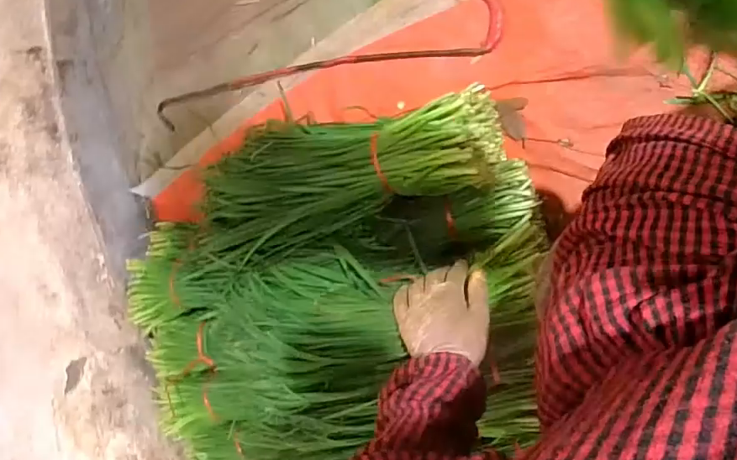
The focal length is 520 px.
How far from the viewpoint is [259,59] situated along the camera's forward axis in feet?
2.864

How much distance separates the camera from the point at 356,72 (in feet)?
2.561

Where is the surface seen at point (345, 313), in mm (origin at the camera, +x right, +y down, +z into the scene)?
(-29, 100, 622)

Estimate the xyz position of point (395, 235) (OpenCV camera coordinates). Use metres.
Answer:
(0.036, 0.007, 0.692)

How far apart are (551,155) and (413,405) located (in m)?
0.420

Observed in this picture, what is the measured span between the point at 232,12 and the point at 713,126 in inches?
33.07

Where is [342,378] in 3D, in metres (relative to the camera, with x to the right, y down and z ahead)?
(-0.035, 0.177, 0.606)

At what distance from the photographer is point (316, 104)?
815 mm

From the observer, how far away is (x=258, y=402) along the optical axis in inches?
25.97

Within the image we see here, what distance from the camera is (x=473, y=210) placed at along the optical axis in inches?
25.98

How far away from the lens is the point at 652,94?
0.616m

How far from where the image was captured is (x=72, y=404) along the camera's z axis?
724 millimetres

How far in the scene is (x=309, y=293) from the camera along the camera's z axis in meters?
0.665

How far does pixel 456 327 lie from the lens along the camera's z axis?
527mm

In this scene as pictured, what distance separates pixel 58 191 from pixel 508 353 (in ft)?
2.765

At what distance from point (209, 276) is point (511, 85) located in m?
0.511
